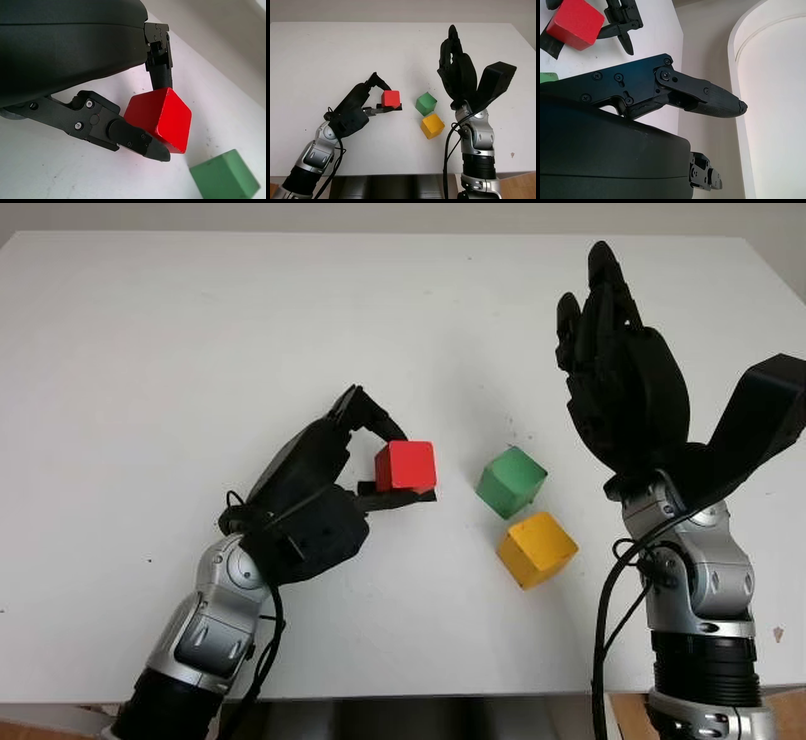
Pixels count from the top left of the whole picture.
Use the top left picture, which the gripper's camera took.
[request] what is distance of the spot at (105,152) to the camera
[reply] 152 millimeters
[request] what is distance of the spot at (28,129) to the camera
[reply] 118 millimeters
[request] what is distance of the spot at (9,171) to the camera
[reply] 104 millimeters
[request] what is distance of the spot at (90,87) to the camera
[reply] 165 millimeters
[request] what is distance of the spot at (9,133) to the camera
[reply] 111 millimeters
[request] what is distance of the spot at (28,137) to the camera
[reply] 117 millimeters
